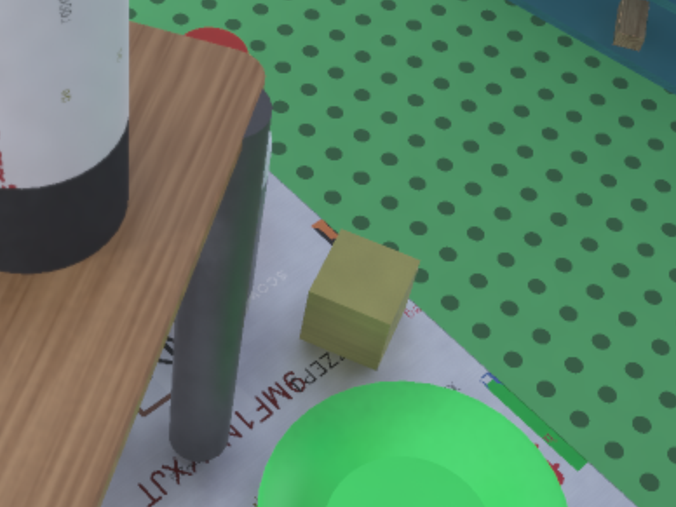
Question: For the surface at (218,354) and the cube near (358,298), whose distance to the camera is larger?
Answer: The cube near (358,298)

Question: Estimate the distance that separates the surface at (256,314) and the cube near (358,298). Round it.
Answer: Roughly 6 cm

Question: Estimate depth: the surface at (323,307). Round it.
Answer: Roughly 62 cm

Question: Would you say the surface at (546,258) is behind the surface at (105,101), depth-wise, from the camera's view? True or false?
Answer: True

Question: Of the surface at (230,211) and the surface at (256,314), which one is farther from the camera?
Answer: The surface at (256,314)

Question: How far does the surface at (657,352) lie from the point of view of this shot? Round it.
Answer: Roughly 173 cm

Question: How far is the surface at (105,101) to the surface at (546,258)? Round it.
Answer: Roughly 151 cm

